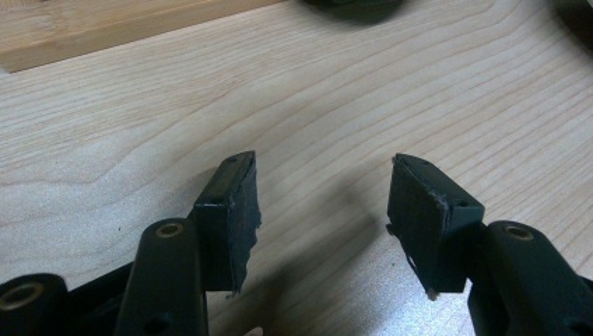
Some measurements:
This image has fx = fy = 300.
Pixel column 568, row 63 is how far from the camera, in centimetres?
Answer:
16.0cm
Which one is more in the foreground, pixel column 35, row 97 or pixel column 453, row 223?
Answer:
pixel column 453, row 223
How much distance separates the camera from pixel column 260, row 228, in centimetres?
Answer:
10.5cm
